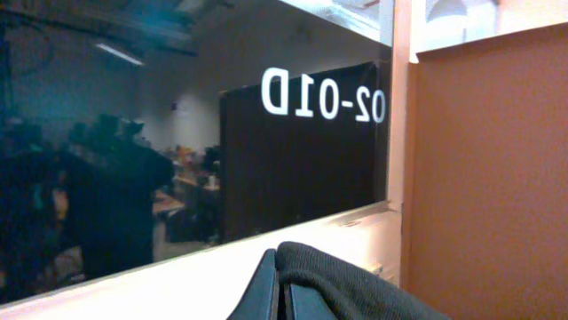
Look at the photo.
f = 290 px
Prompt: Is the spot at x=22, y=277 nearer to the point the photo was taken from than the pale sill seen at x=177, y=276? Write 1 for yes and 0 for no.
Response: 1

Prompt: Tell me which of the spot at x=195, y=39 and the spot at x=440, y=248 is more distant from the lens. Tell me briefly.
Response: Looks like the spot at x=440, y=248.

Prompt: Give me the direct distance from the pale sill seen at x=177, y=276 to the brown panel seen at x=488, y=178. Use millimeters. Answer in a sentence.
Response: They're about 677 millimetres apart.

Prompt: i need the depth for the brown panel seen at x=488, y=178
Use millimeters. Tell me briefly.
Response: Roughly 654 millimetres from the viewpoint.

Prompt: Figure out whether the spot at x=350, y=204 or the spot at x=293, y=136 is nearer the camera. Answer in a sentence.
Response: The spot at x=293, y=136 is in front.

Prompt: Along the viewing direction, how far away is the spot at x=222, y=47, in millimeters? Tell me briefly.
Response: Maybe 453 millimetres.

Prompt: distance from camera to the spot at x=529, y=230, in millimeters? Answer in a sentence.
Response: The depth is 596 millimetres.

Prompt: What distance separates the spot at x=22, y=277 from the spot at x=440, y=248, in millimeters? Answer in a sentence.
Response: The distance is about 822 millimetres.

